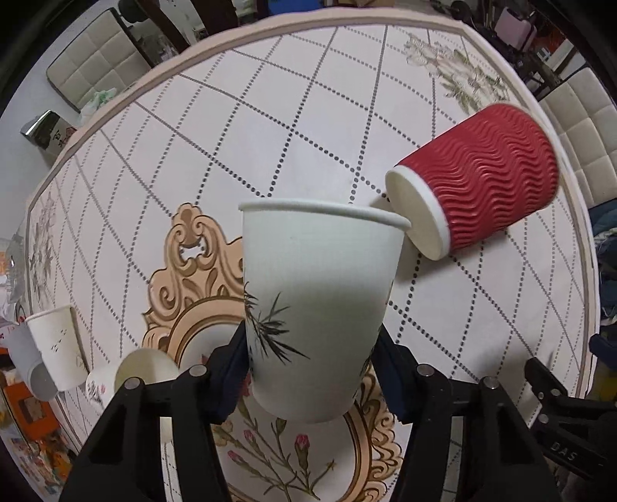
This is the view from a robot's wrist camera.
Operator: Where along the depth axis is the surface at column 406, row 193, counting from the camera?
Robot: Depth: 0.120 metres.
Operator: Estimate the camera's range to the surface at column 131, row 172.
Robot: About 0.177 metres.
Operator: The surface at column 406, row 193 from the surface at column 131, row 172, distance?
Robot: They're about 0.247 metres apart.
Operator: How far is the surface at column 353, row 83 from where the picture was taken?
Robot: Depth: 0.171 metres.
